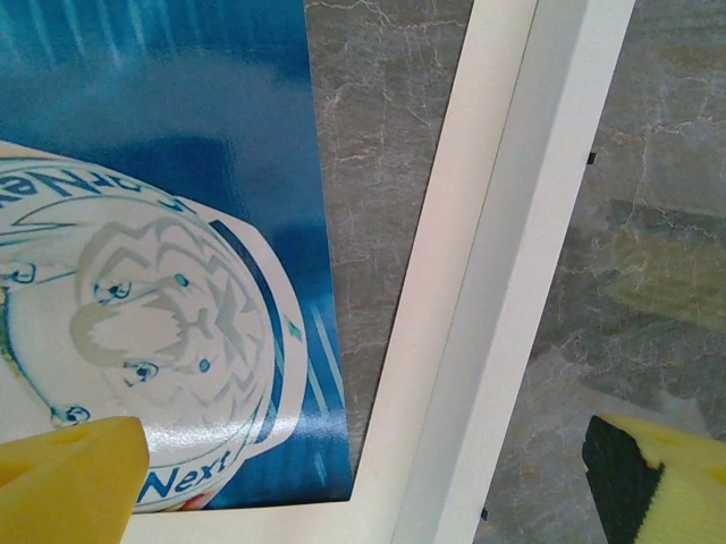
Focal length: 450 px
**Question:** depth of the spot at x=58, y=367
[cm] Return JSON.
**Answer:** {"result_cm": 12.5}

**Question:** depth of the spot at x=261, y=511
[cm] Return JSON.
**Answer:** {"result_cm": 16.1}

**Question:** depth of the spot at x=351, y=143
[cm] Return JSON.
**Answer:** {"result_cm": 14.4}

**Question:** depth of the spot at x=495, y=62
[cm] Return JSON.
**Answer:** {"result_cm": 15.6}

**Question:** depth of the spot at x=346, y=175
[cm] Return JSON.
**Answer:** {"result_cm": 14.5}

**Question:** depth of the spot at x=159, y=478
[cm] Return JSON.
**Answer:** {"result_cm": 14.3}

